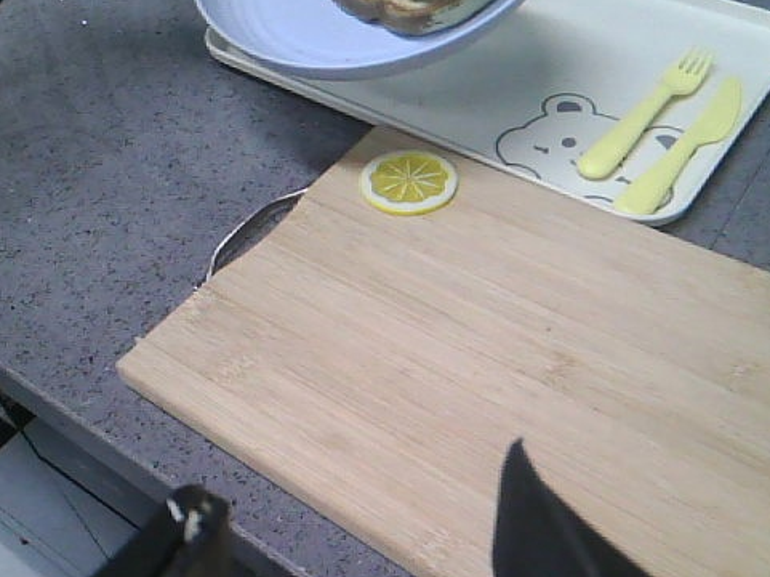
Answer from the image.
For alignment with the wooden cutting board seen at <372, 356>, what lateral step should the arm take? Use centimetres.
Right 1.1 centimetres.
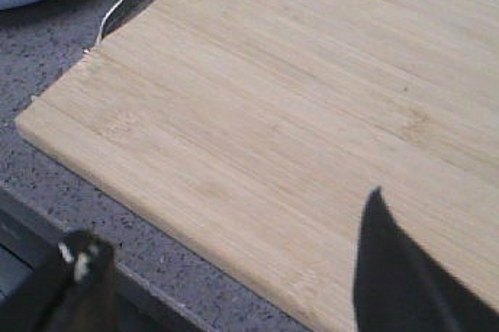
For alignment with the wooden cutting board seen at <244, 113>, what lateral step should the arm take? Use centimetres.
Right 1.1 centimetres.
